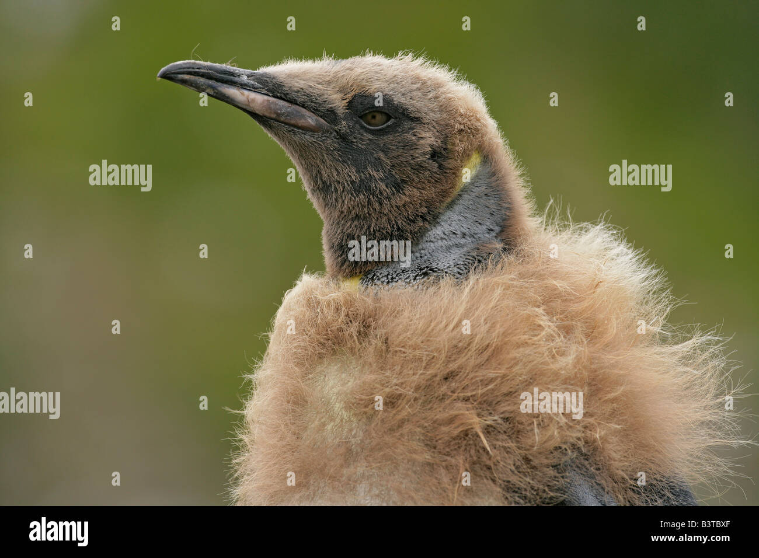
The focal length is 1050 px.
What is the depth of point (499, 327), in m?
0.632
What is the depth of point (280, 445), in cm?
64.5
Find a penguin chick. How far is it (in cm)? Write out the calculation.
Position in the image: (449, 378)
Edges: (212, 63), (609, 501)
Size in pixels = √((609 - 212)² + (501 - 63)²) = 591 px
Physical size ≈ 37.0 cm
Distance from the camera = focal length × physical size / size in pixels = 1050 × 37.0 / 591 = 65.7 cm
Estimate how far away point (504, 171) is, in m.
0.722
